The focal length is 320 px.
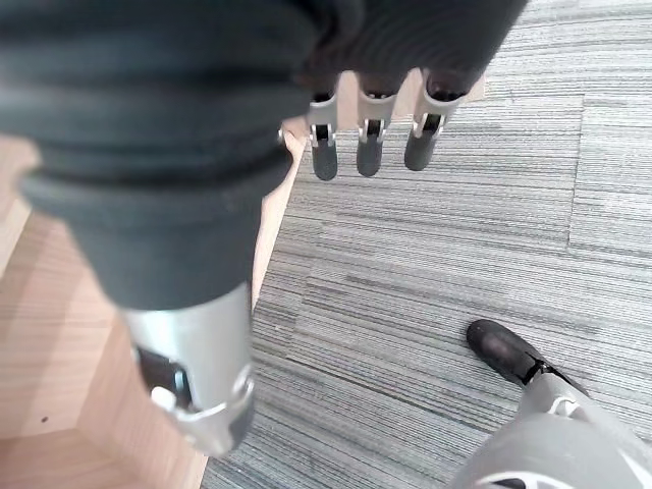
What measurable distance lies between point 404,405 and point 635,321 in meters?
0.332

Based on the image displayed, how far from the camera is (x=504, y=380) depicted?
46.1 centimetres

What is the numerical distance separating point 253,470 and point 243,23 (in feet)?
2.071

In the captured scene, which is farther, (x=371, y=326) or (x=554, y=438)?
(x=371, y=326)

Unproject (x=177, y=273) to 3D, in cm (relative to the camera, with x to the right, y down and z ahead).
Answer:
(-2.6, 0.3, 6.4)

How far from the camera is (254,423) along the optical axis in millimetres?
559

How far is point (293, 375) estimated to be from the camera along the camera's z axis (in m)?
0.564

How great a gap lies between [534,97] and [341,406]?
61.9 centimetres

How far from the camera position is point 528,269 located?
0.491 meters

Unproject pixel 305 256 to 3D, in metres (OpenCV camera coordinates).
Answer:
(-0.011, -0.007, 0.618)

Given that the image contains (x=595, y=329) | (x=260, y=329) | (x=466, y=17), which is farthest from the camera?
(x=260, y=329)

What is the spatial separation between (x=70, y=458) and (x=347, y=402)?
43.4 cm

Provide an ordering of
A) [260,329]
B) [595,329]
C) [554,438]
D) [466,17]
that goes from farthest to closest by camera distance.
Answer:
[260,329] > [595,329] > [554,438] > [466,17]

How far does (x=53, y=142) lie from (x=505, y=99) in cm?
70.3

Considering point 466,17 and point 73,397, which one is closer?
point 466,17

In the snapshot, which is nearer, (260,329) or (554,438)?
(554,438)

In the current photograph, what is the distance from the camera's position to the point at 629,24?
53.6 cm

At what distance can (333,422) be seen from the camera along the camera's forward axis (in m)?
0.527

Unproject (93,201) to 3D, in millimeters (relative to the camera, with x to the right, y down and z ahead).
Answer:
(-35, -10, 53)

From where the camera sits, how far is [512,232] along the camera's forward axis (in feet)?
1.675

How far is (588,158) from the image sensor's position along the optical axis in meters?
0.505

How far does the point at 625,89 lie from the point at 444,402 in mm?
577

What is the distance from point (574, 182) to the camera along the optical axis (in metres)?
0.502
